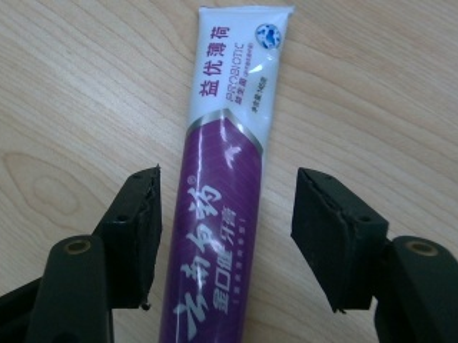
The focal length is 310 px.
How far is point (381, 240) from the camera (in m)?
0.067
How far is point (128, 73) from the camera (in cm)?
15.5
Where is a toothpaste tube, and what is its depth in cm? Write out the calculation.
Location: (242, 32)
Endpoints: (183, 169), (259, 179)
Apparent size = √((259 - 183)² + (179 - 169)²) = 77 px
Real size ≈ 3.2 cm
Distance = focal length × real size / apparent size = 310 × 3.2 / 77 = 12.9 cm
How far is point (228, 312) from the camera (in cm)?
11.2
